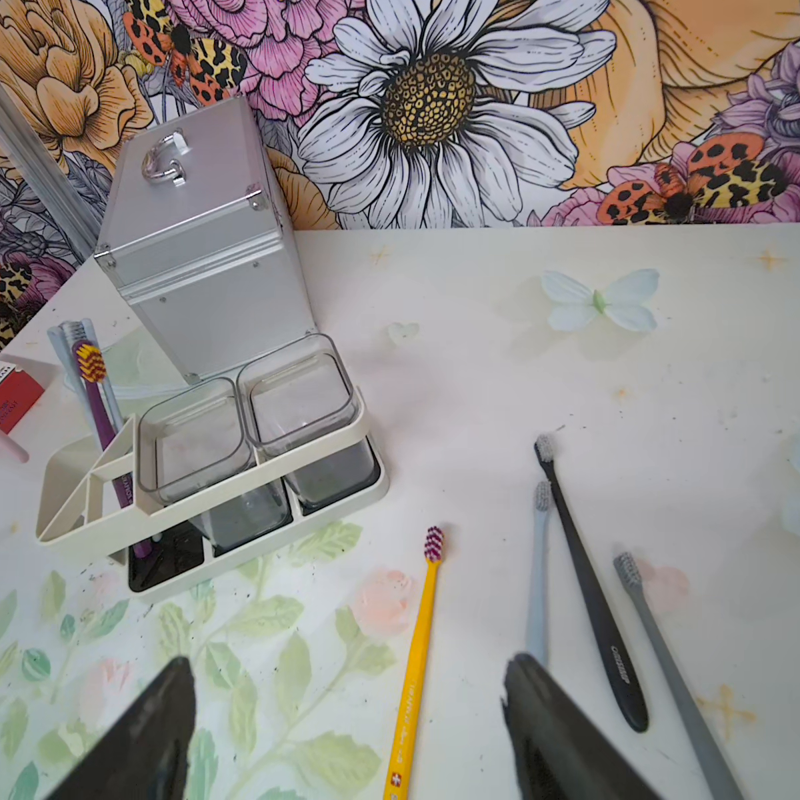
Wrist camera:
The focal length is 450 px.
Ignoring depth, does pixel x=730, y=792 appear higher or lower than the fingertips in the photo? Lower.
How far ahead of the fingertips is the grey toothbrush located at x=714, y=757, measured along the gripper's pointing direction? Roughly 0.075 meters.
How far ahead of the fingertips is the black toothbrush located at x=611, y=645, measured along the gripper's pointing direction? Roughly 0.124 meters.
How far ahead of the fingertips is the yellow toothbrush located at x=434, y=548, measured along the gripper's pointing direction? Roughly 0.187 meters.
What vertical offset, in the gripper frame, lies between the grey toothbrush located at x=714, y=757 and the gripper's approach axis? Down by 0.166 meters.
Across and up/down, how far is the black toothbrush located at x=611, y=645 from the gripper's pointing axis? Right by 0.158 meters, then down by 0.148 meters.
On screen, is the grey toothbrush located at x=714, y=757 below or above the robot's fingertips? Below.
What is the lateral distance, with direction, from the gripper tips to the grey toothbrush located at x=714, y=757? Right by 0.192 meters.
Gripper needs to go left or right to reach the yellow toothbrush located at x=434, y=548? Right.
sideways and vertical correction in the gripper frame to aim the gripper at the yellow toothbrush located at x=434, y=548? Right by 0.059 meters, then down by 0.135 meters.
